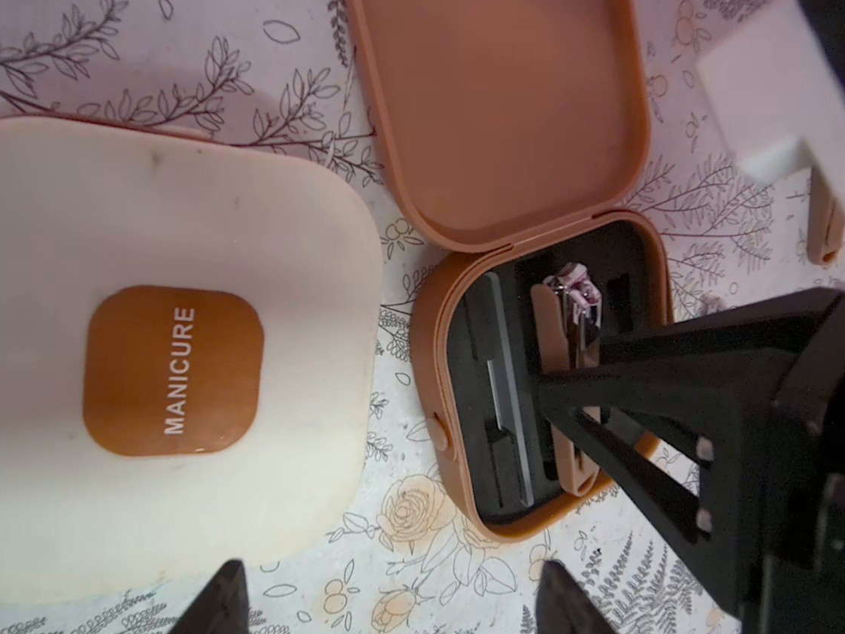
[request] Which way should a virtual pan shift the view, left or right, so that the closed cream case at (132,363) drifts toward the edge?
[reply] Right.
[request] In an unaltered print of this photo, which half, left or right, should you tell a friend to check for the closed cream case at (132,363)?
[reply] Left.
